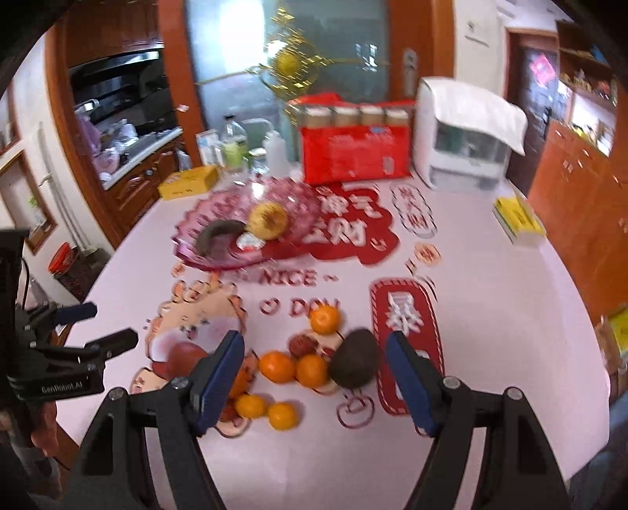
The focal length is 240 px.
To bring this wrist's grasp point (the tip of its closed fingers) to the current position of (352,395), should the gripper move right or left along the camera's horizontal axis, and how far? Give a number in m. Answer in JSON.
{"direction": "right", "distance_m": 0.044}

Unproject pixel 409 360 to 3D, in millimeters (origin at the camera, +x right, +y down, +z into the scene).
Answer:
(38, 37, 87)

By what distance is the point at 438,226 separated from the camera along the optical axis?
17.86 inches

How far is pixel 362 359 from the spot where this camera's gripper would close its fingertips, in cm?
13.3

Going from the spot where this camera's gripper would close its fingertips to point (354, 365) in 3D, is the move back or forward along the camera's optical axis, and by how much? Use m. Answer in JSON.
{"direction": "forward", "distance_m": 0.107}

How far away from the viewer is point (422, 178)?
0.569 metres

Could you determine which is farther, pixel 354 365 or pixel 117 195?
pixel 117 195

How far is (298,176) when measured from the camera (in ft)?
2.075

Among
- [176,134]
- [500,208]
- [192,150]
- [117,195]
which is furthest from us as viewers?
[176,134]

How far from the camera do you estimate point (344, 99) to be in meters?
0.577

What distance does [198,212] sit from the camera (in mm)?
444

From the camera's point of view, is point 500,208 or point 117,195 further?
point 117,195

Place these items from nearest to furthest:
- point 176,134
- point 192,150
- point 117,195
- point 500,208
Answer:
point 500,208 → point 192,150 → point 117,195 → point 176,134

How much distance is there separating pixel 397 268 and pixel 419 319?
101 millimetres

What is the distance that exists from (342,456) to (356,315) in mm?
192

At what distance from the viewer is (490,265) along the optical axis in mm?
374

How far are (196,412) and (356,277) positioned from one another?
0.335 metres

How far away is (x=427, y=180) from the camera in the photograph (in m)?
0.542

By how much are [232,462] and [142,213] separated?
164.2cm

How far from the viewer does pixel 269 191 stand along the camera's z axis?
0.490 metres

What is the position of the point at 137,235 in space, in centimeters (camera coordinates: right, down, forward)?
(-48.8, -9.6, 52.3)

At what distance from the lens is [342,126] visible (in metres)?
0.481

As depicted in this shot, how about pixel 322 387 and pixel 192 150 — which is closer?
pixel 322 387

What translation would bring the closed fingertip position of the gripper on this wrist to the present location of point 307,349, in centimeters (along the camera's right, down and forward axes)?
(-1.0, 6.0, 15.2)

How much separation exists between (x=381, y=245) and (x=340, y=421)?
30.3cm

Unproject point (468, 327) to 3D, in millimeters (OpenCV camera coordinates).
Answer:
(228, 85, 298)

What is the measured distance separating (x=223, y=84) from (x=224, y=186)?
1.181 ft
